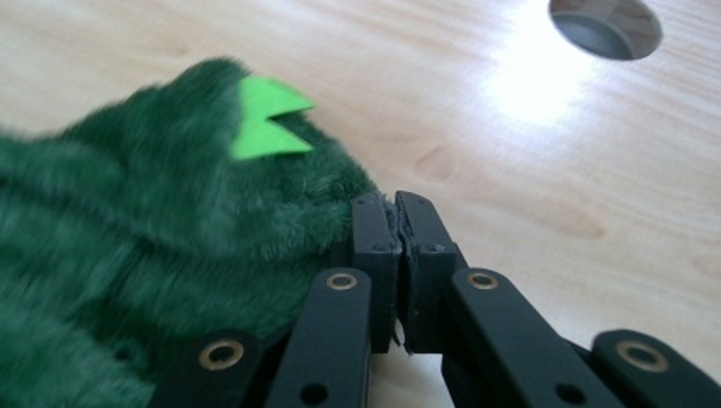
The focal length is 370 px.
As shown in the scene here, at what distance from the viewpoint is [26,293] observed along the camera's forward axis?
0.085 meters

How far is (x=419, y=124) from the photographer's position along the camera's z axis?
13.4 centimetres

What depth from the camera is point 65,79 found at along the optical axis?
0.134 m

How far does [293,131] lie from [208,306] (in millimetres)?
54

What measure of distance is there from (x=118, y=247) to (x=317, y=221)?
0.050 m

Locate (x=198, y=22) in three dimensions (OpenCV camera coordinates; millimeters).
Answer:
(-66, -74, 149)

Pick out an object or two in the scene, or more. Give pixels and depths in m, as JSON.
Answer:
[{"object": "bright green felt spike", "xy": [264, 118], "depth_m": 0.109}]

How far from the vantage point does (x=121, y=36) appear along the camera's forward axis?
14.4 centimetres

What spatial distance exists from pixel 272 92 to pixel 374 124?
38mm

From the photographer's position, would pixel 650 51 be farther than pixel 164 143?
Yes

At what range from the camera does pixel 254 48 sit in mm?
145

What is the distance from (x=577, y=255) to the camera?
116 millimetres

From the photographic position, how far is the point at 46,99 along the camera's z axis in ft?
0.427

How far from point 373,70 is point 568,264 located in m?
0.097

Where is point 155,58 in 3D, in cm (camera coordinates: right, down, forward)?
(-7.8, -5.5, 14.0)

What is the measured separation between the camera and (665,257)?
11.7 centimetres

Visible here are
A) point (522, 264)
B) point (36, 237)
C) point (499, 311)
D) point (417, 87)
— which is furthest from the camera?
point (417, 87)

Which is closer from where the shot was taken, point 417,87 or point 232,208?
point 232,208
